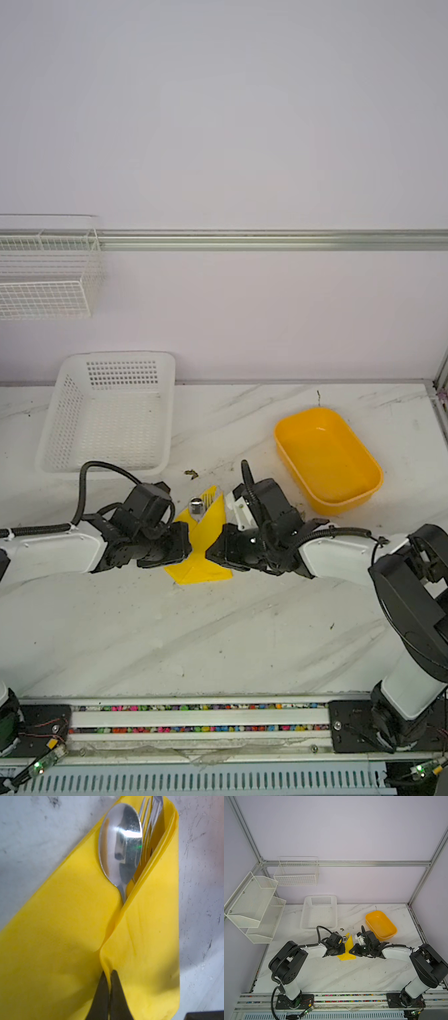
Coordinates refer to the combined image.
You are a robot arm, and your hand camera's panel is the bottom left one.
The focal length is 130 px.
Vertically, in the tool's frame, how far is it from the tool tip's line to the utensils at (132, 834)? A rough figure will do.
To line the gripper up with the utensils at (132, 834) in its own frame, it must move 9 centimeters up.
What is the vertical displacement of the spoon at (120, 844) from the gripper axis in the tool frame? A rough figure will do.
The up/down offset of the spoon at (120, 844) from the tool axis, in the end effector's frame, is 8 centimeters up.
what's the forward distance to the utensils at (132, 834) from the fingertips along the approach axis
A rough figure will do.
Measured along the approach axis, the fingertips are short of the utensils at (132, 834) by 3 centimeters.
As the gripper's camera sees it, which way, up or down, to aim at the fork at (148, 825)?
In my own camera frame, to point at the fork at (148, 825) I have to go up.
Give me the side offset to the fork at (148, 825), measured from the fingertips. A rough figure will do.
The off-center distance of the fork at (148, 825) from the gripper centerline is 3 centimeters right.
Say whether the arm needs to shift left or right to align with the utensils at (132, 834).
With respect to the fingers, the utensils at (132, 834) are located on the right.
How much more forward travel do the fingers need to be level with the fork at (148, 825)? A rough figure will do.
The fingertips would draw even with the fork at (148, 825) after a forward move of 5 centimeters.
